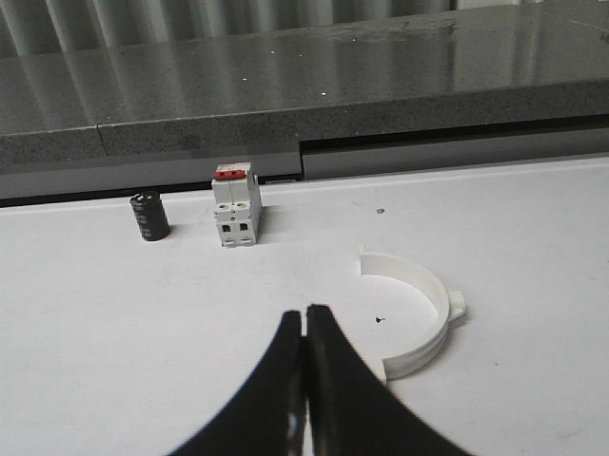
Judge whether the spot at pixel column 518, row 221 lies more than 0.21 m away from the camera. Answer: yes
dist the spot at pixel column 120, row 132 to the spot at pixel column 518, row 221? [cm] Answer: ~44.4 cm
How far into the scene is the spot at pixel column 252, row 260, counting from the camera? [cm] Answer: ~45.1 cm
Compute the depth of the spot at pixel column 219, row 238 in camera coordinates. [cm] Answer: ~49.1 cm
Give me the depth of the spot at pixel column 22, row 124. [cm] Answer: ~58.5 cm
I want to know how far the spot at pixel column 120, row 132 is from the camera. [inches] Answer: ~21.6 in
